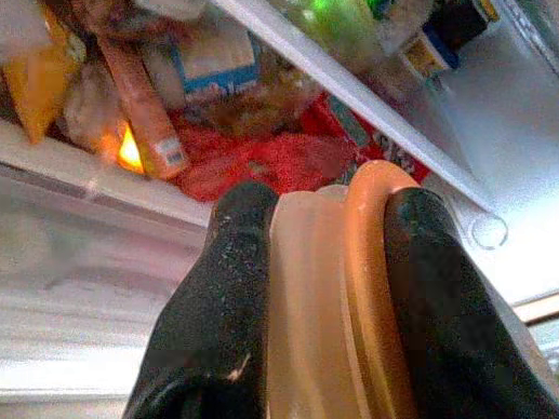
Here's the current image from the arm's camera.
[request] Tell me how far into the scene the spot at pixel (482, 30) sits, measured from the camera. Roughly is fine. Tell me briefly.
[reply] Around 655 millimeters.
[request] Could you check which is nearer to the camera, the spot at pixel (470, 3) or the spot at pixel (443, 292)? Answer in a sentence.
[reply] The nearer one is the spot at pixel (443, 292).
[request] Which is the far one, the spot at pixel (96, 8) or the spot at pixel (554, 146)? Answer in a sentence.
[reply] The spot at pixel (554, 146) is the farther one.
